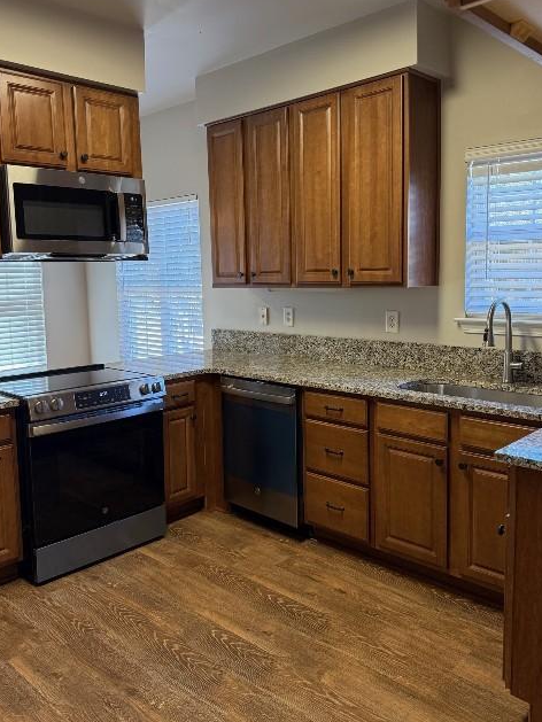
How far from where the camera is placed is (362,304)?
358 centimetres

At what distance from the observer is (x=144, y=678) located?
2259mm

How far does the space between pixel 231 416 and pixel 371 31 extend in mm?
2183

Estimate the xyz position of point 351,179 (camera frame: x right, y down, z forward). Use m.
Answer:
(0.43, -0.95, 3.20)

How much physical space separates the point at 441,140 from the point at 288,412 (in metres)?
1.62

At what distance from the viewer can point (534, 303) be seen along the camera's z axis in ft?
9.62

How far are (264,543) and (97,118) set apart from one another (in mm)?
2404

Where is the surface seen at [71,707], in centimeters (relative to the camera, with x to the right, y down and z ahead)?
(-67, 117, 213)

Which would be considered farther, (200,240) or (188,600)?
(200,240)

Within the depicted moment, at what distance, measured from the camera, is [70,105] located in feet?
9.93

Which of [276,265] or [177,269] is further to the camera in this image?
[177,269]

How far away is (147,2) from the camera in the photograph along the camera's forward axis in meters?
2.85

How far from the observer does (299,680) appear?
2237 mm

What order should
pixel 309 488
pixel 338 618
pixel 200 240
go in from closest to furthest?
pixel 338 618 → pixel 309 488 → pixel 200 240

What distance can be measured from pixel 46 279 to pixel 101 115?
253 cm

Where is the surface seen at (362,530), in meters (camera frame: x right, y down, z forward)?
(0.45, 0.83, 3.04)

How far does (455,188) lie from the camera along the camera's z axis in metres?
3.14

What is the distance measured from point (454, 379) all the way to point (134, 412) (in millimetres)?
1639

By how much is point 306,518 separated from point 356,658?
100cm

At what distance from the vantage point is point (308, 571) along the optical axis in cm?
303

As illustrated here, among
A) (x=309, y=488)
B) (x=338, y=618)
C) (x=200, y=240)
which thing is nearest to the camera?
(x=338, y=618)

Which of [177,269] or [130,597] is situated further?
[177,269]

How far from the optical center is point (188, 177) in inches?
180
